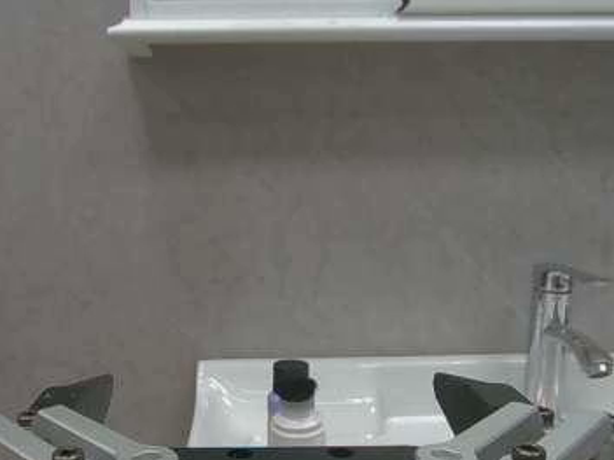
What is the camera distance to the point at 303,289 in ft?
2.787

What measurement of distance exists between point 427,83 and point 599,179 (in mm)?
243

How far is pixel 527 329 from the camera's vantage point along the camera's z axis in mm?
887

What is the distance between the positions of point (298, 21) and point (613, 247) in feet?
1.599

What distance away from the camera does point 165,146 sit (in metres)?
0.814

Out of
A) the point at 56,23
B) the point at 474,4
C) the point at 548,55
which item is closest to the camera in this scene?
the point at 474,4

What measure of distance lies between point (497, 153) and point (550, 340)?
9.01 inches

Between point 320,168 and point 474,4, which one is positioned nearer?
point 474,4

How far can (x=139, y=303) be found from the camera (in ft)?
2.724

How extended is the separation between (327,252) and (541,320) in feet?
0.827

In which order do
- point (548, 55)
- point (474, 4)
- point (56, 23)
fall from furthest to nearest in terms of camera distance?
point (548, 55) → point (56, 23) → point (474, 4)

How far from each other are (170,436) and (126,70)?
1.488ft

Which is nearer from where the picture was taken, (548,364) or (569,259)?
(548,364)

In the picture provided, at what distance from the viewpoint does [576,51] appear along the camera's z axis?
854 mm

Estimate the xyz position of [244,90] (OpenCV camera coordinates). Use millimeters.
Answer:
(-76, -167, 817)

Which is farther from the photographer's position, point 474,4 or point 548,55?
point 548,55

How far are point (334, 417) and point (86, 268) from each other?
345 mm

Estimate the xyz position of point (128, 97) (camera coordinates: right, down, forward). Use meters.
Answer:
(-0.213, -0.159, 0.804)

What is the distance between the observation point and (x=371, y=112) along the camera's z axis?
2.742 ft

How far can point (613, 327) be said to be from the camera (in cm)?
89.6

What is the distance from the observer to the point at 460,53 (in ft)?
2.751

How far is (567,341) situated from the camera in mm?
747

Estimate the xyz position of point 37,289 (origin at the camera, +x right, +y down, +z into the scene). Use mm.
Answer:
(-331, 73, 816)
